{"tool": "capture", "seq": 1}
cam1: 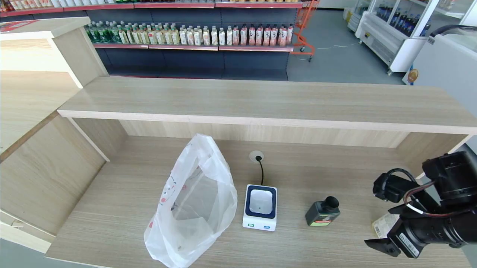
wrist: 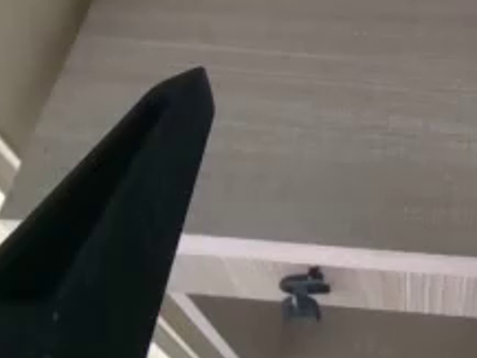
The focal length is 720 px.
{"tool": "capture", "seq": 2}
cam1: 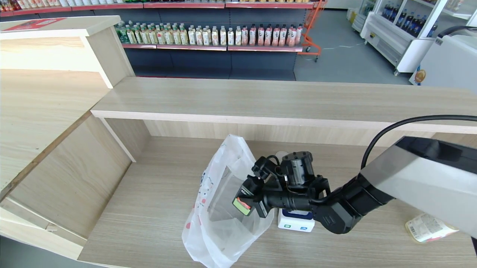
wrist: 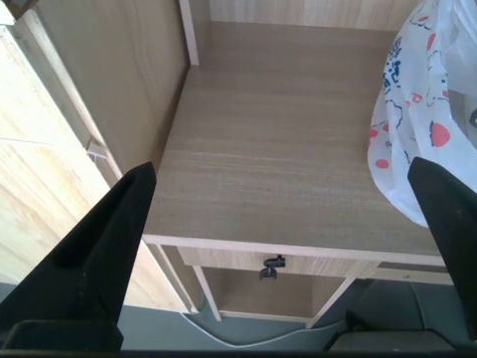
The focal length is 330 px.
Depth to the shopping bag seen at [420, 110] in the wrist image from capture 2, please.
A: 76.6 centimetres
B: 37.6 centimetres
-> B
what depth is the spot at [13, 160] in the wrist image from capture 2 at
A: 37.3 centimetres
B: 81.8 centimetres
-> A
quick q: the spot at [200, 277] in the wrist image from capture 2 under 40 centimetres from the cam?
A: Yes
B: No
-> B
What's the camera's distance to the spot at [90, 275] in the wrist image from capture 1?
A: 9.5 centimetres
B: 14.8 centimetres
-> A
